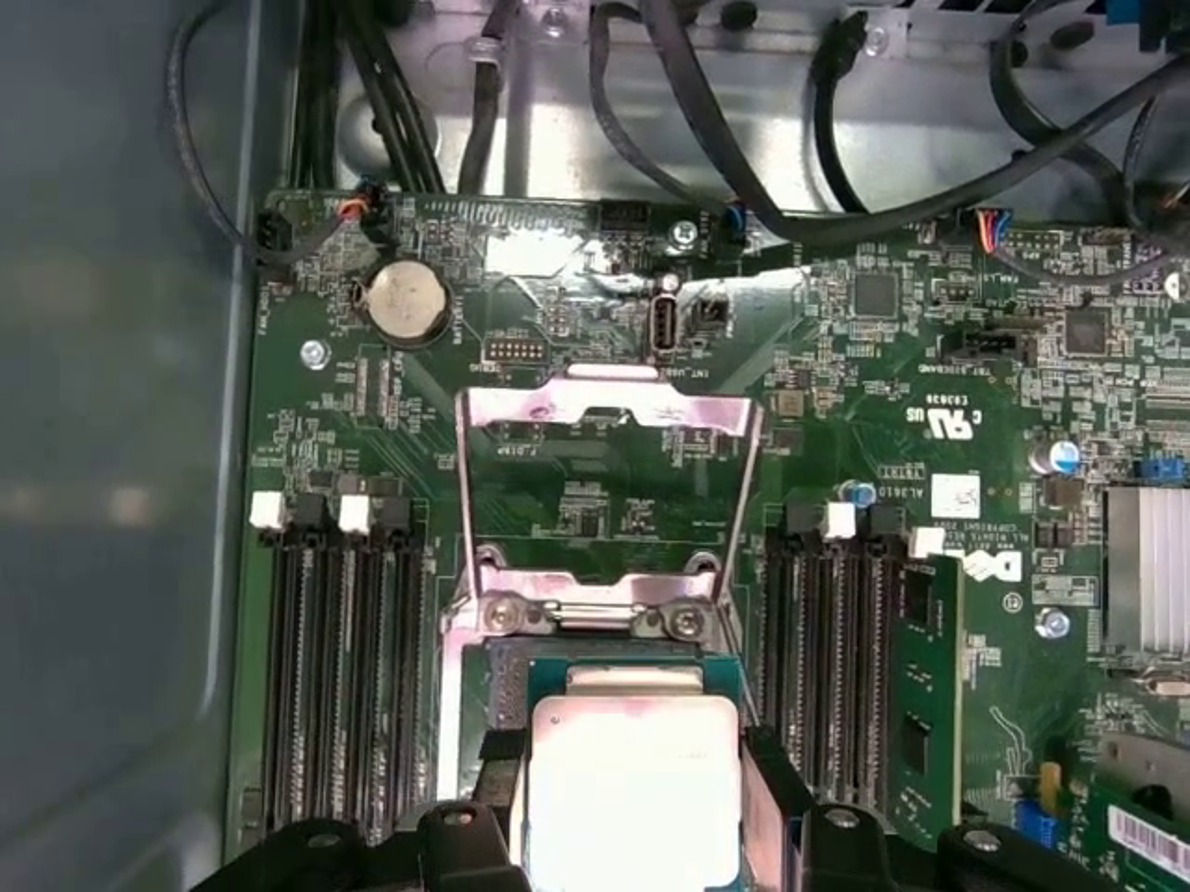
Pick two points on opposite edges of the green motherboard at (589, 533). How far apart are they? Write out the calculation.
Actual span ≈ 21.7 cm
Edge pixels: (253, 520), (1106, 554)
Span in pixels = √((1106 - 253)² + (554 - 520)²) = 854 px
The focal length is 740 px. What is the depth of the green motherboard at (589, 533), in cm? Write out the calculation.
Depth = focal length × actual span / span in pixels = 740 × 21.7 / 854 = 18.8 cm
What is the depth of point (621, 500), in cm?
19.1
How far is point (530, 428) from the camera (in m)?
0.19
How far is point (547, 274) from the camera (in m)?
0.19
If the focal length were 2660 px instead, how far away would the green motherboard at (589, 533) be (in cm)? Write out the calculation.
Depth = focal length × actual span / span in pixels = 2660 × 21.7 / 854 = 67.6 cm
